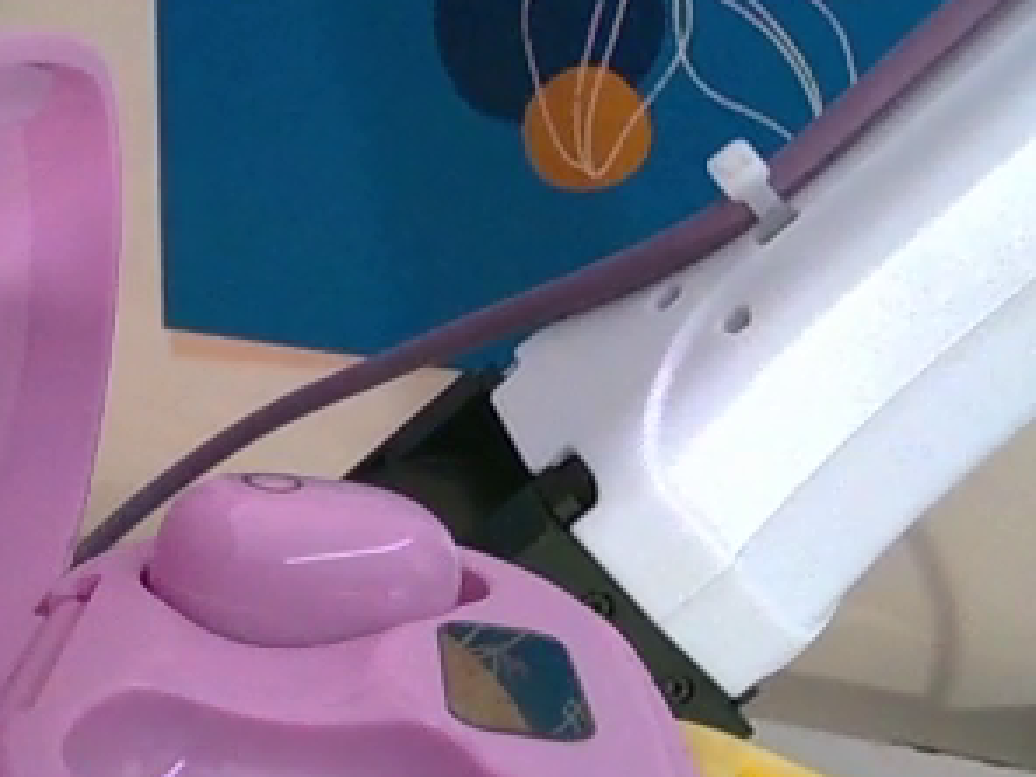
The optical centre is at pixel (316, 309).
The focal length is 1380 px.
Q1. Give me the signed offset of the seated earbud from the camera along each of the axes x right, y down, z forward, in mm.
A1. (-3, 15, 85)

